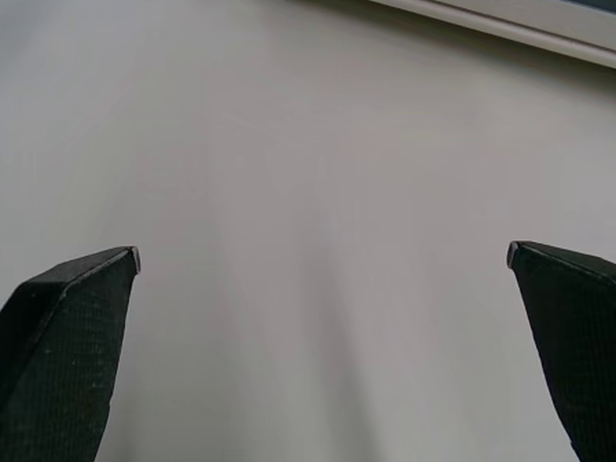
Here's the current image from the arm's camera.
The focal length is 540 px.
the spot at pixel <267, 279> or the spot at pixel <560, 129> nearer to camera
Answer in a sentence.
=> Measured from the camera, the closer of the spot at pixel <267, 279> and the spot at pixel <560, 129> is the spot at pixel <267, 279>.
How far does the camera sit from the spot at pixel <8, 77>? Answer in a sentence.
=> The camera depth at the spot at pixel <8, 77> is 31.1cm.
quick check: the spot at pixel <242, 7> or the spot at pixel <598, 83> closer to cam? Answer in a sentence.
=> Between the spot at pixel <242, 7> and the spot at pixel <598, 83>, the one that comes first in depth is the spot at pixel <598, 83>.
How do the spot at pixel <502, 21> and the spot at pixel <209, 363> compare, which is closer to the camera? Answer in a sentence.
=> Looking at the spot at pixel <502, 21> and the spot at pixel <209, 363>, the camera sits closer to the spot at pixel <209, 363>.
Distance between the spot at pixel <502, 21> and the spot at pixel <560, 129> please
Answer in a sentence.
=> From the spot at pixel <502, 21> to the spot at pixel <560, 129> it is 6.8cm.
